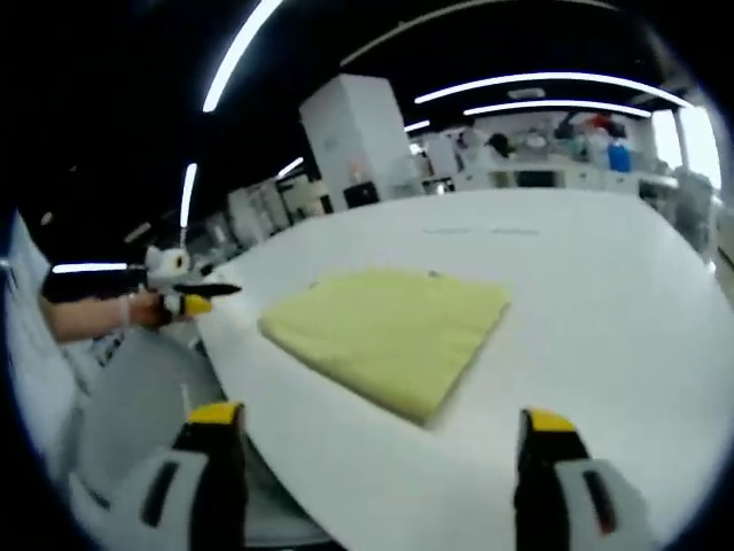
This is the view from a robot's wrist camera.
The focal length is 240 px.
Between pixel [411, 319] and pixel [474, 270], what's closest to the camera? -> pixel [411, 319]
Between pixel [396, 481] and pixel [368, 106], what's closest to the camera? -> pixel [396, 481]
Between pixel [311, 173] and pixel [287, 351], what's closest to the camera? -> pixel [287, 351]
